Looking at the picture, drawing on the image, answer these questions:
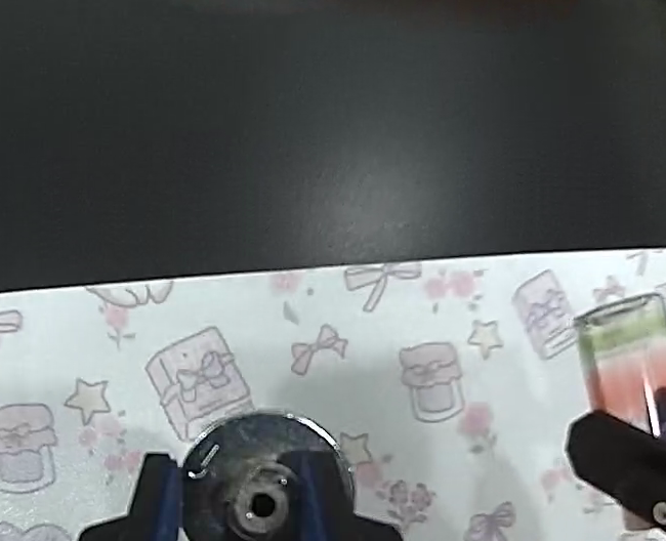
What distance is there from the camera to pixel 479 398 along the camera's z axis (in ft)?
0.984

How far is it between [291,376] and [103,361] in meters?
0.082

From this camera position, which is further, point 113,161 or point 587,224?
point 587,224

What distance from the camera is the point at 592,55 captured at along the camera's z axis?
433 millimetres

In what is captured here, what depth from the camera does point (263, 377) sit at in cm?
27.1

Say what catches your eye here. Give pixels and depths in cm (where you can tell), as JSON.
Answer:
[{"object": "round silver metal disc", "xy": [257, 510], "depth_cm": 12.7}, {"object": "bottle", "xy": [631, 362]}]

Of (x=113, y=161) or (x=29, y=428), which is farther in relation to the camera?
(x=113, y=161)

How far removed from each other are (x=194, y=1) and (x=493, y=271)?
0.225 m

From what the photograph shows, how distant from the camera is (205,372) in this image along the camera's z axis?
0.865 ft

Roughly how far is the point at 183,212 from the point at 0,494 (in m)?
0.152

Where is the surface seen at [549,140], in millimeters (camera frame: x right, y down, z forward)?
(141, -83, 382)

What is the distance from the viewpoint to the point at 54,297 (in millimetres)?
253

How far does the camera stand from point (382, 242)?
31.4cm

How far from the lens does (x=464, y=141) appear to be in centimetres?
35.8

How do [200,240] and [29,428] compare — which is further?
[200,240]

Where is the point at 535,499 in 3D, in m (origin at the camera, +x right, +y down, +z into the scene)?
(0.105, 0.113, 0.292)

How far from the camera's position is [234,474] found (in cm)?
12.6

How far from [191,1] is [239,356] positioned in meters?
0.208
